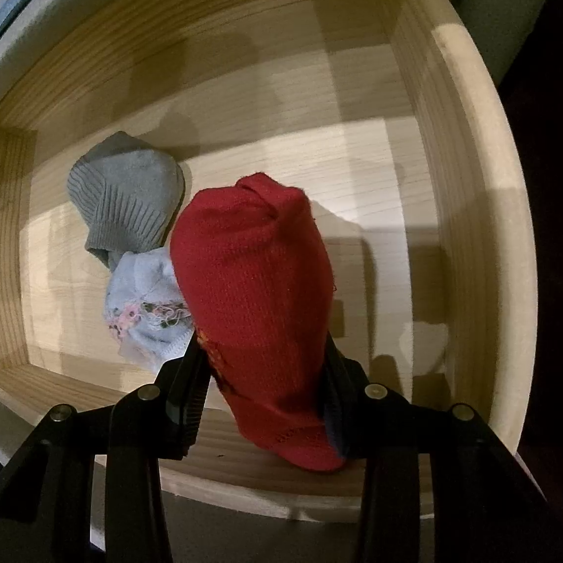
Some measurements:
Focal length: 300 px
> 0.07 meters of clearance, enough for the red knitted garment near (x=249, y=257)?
yes
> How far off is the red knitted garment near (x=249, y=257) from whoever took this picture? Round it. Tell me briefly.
The red knitted garment near (x=249, y=257) sits about 0.08 meters away.
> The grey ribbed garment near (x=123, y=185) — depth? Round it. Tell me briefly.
Roughly 0.16 meters.
